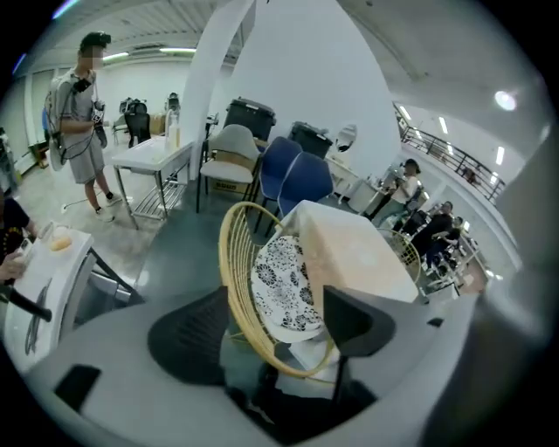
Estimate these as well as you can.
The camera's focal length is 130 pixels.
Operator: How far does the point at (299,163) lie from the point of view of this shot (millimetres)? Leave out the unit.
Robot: 857
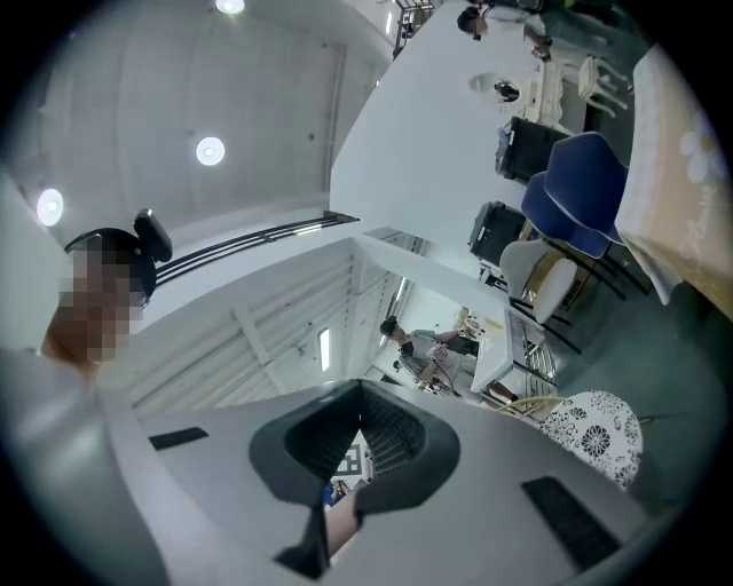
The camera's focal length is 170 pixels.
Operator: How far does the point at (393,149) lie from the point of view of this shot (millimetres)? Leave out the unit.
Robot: 1890
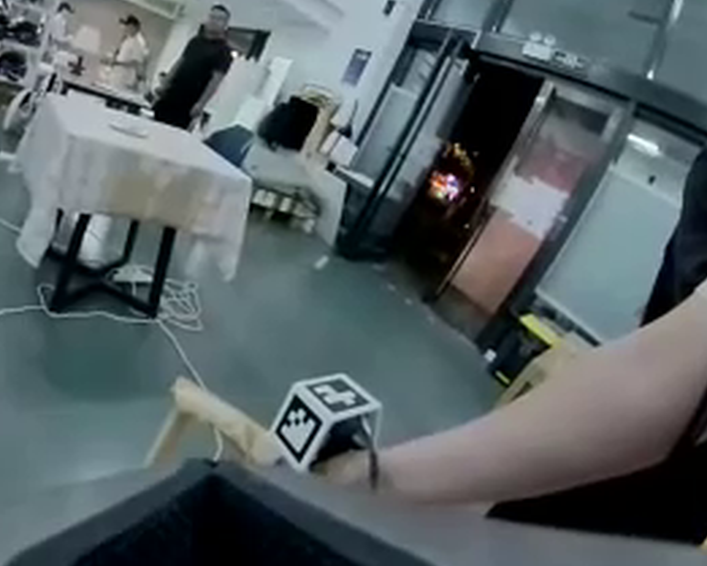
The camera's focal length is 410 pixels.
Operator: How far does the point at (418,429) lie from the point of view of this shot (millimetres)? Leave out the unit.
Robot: 2083
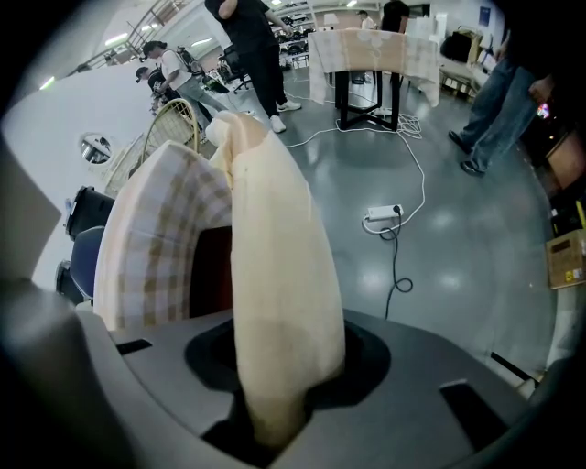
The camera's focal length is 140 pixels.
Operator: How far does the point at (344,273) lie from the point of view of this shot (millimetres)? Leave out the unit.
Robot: 631
